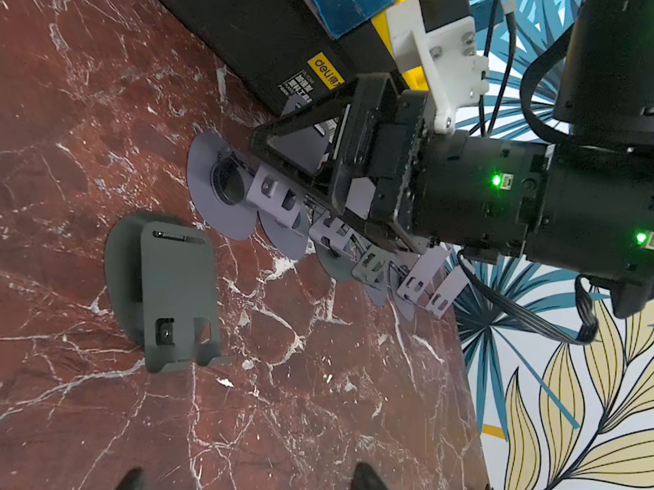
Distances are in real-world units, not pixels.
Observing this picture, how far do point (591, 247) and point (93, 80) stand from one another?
28.4 cm

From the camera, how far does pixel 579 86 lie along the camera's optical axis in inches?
8.02

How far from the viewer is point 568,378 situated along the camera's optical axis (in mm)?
797

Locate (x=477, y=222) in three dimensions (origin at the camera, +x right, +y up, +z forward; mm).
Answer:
(73, 11, 231)

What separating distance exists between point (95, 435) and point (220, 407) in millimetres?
92

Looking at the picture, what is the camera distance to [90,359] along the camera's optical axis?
200mm

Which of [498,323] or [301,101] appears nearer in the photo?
[301,101]

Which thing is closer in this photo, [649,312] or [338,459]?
[338,459]

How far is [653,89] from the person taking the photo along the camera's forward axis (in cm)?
18.8

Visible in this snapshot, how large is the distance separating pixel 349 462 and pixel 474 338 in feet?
1.812

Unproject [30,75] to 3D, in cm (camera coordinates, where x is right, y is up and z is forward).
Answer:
(-16.6, 8.9, 20.8)

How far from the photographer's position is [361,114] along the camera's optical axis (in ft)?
0.717

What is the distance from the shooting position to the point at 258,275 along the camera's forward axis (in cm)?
34.8

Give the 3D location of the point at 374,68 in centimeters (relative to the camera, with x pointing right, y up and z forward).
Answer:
(3.7, 14.4, 38.1)

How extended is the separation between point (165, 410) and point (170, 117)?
0.195 meters

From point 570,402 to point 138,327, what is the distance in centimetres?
77.2

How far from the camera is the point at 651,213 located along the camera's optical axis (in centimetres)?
20.6

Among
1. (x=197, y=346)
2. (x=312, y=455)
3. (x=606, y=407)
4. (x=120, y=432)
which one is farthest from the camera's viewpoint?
(x=606, y=407)

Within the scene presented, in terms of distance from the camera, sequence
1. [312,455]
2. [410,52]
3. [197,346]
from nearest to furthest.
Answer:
1. [197,346]
2. [410,52]
3. [312,455]

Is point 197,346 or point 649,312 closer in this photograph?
point 197,346

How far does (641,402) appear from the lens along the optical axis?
74.2cm

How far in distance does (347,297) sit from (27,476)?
35.6 centimetres

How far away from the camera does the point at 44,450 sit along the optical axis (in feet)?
0.559
